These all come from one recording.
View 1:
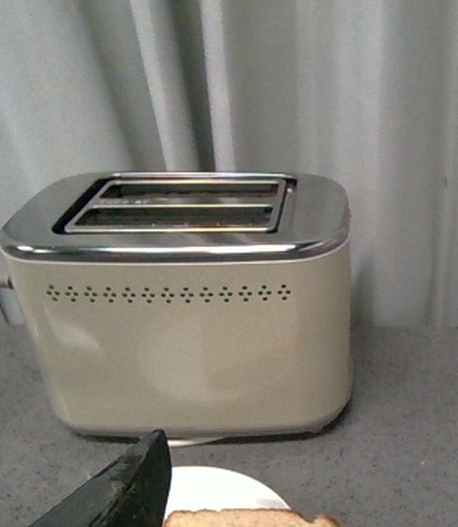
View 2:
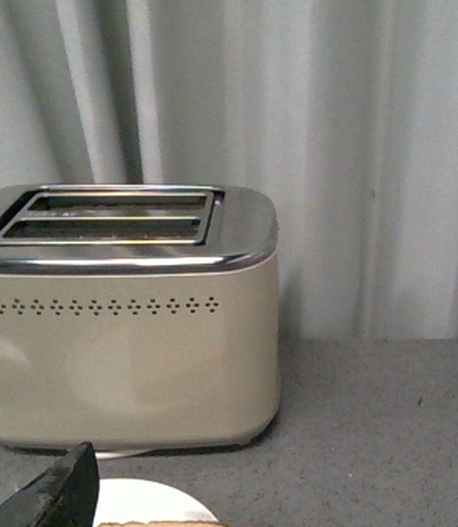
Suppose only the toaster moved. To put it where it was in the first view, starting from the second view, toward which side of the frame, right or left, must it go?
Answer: right
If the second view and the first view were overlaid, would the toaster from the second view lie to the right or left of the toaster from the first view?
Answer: left
